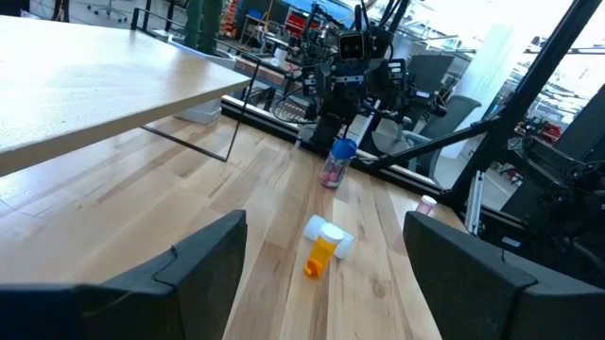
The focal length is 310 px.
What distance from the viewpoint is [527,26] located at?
11.160 ft

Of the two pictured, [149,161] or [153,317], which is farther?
[149,161]

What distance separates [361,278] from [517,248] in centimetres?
61.4

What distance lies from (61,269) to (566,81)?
4.557 meters

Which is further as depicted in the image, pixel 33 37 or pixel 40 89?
pixel 33 37

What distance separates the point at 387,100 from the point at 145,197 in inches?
17.26

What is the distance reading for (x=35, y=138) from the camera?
0.139 meters

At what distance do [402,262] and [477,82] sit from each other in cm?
395.9

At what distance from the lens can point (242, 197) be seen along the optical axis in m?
0.445

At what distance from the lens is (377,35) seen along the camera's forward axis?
1.911ft

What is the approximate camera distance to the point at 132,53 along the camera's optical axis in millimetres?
324

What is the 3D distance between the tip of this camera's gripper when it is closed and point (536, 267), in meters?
0.059

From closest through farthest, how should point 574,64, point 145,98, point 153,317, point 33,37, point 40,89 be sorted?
point 153,317 < point 40,89 < point 145,98 < point 33,37 < point 574,64

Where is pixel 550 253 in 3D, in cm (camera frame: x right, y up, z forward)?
(62.8, -20.6, 77.4)

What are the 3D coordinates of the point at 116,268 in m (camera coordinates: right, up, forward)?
(-0.164, -0.084, 0.265)

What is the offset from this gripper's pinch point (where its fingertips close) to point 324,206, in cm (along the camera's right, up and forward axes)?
(2.4, -3.7, 40.7)

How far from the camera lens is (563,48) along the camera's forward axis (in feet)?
1.960

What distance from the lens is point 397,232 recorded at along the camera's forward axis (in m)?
0.531

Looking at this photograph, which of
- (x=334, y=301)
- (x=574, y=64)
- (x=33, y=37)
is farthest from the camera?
(x=574, y=64)

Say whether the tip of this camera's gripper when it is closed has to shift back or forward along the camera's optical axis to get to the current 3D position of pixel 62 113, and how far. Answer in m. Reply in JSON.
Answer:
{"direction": "forward", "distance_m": 0.056}

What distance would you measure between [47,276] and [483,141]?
783 millimetres

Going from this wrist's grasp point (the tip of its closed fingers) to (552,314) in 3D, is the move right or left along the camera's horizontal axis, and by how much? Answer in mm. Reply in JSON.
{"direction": "right", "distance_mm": 32}

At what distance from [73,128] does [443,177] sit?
0.942 meters

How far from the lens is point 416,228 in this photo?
98 mm

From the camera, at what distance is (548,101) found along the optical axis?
348.7cm

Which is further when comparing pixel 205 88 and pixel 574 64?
pixel 574 64

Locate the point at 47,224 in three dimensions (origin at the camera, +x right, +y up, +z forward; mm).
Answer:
(-235, -47, 277)
